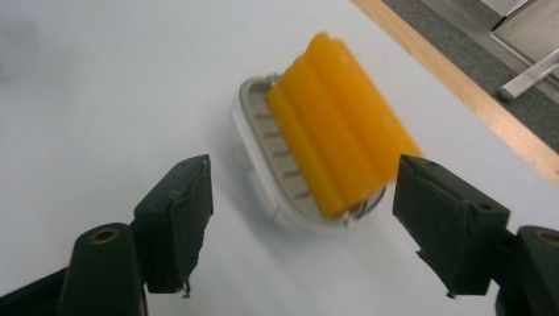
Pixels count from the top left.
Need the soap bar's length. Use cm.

around 10.5 cm

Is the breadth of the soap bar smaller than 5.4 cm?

Nope

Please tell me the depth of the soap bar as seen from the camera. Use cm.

Around 18.0 cm.

